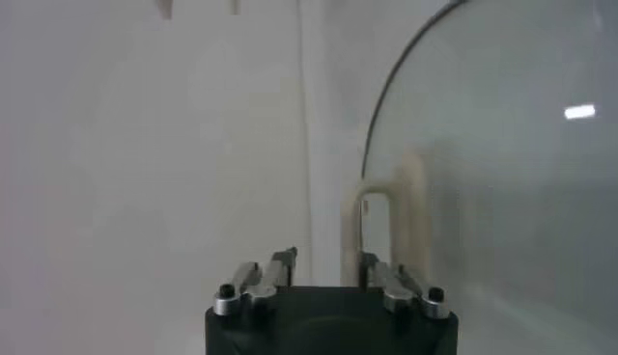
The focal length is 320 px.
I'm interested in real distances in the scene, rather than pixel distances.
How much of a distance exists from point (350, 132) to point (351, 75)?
66 mm

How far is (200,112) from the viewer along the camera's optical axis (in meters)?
0.58

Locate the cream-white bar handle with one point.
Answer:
(387, 227)

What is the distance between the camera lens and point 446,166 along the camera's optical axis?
21.6 cm

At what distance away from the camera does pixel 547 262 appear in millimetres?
151

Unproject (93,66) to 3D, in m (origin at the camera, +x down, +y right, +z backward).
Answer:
(-0.195, -0.376, -0.543)

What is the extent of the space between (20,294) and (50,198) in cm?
17.4

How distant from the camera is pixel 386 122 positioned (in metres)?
0.29

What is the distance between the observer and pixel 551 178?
5.72 inches

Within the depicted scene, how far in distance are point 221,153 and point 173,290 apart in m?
0.27

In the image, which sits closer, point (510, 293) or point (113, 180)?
point (510, 293)

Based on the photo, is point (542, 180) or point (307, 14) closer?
point (542, 180)

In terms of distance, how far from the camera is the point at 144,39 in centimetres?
55.5

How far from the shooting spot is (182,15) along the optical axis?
565 mm

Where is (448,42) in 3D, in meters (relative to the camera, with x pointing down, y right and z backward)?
(-0.088, 0.089, -0.204)

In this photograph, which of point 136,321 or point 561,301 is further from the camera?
point 136,321

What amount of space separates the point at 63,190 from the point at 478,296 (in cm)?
64.0

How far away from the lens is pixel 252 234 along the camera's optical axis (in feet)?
1.99
